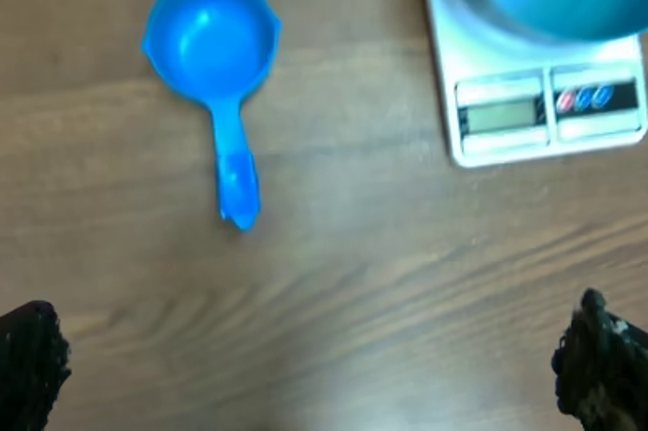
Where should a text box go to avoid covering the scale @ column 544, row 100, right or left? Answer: Left
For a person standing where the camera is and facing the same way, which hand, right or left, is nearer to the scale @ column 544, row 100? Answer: Right
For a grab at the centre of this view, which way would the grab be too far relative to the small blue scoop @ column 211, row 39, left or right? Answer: Right
